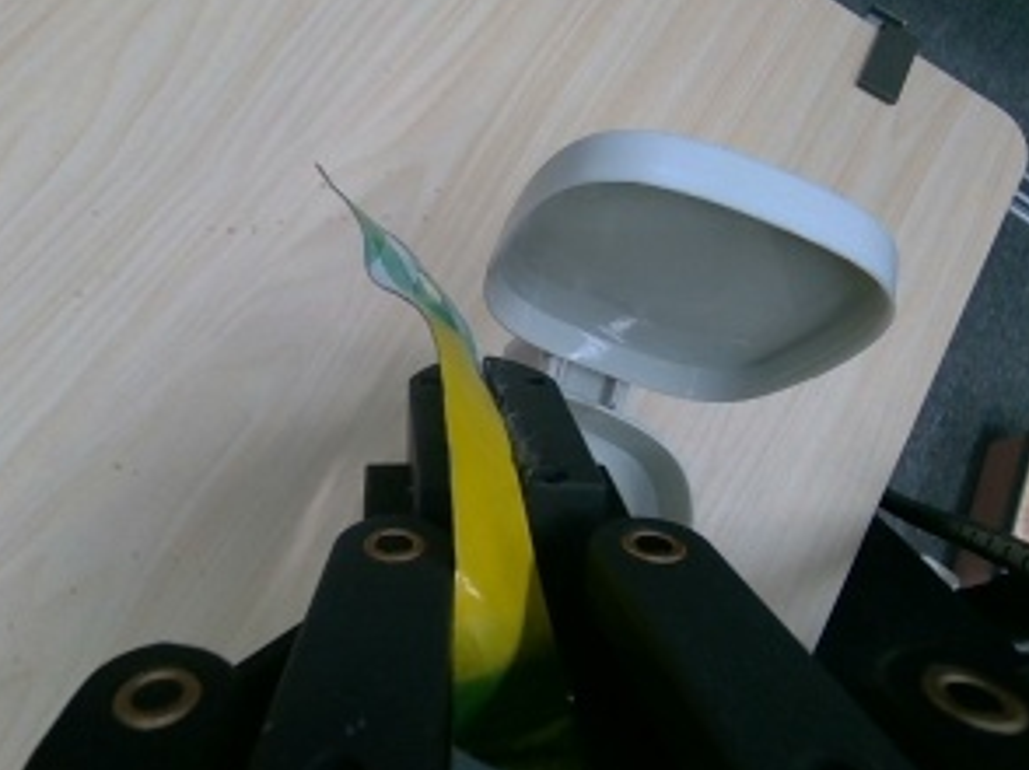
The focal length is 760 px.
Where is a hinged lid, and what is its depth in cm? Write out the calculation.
Pixel: (691, 271)
Endpoints: (516, 205), (870, 338)
Size in pixels = sqrt((870 - 516)**2 + (338 - 205)**2) = 378 px
Physical size ~ 7.3 cm
Depth = focal length * physical size / size in pixels = 760 * 7.3 / 378 = 14.7 cm
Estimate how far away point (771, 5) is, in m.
0.374
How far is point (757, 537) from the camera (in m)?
0.299
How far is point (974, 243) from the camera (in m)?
0.353
